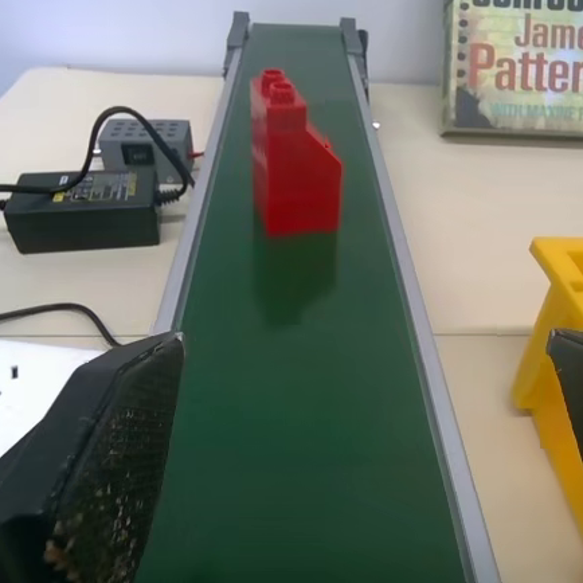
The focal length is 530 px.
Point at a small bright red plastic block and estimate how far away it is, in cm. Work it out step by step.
Location: (296, 167)
Edges: (295, 89), (299, 233)
Apparent span = √((299 - 295)² + (233 - 89)²) = 144 px
True span ≈ 5.8 cm
Depth = focal length · true span / apparent span = 530 · 5.8 / 144 = 21.3 cm
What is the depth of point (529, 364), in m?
0.227
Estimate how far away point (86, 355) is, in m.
0.228
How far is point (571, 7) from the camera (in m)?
0.464
